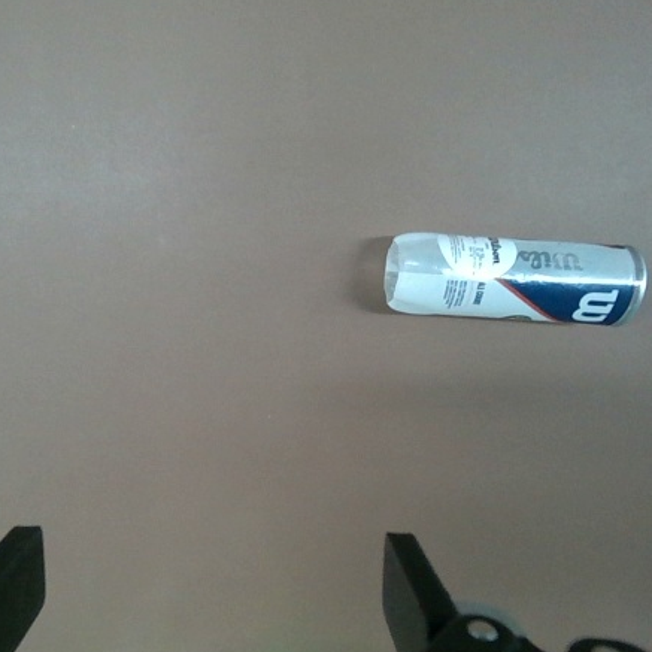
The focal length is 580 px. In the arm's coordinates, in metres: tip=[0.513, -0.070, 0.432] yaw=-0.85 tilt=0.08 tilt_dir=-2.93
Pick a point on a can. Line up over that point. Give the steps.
Can: pixel (440, 273)
Where the gripper would land: (258, 339)
Offset right in the picture ≈ 0.163 m
Offset up in the picture ≈ 0.067 m
Picture right, in the arm's axes = (cos(yaw), sin(yaw)) = (cos(-0.85), sin(-0.85)) = (0.660, -0.751)
Picture up, in the arm's axes = (-sin(yaw), cos(yaw)) = (0.751, 0.660)
Move = offset right · picture right + offset up · picture up = 0.163 · (0.660, -0.751) + 0.067 · (0.751, 0.660) = (0.158, -0.078) m
New position = tip + move = (0.513, -0.070) + (0.158, -0.078) = (0.671, -0.148) m
Length of the move = √(0.158² + (-0.078)²) = 0.176 m
Lined up before the move (within 0.02 m)? 0.176 ≥ 0.02, so no
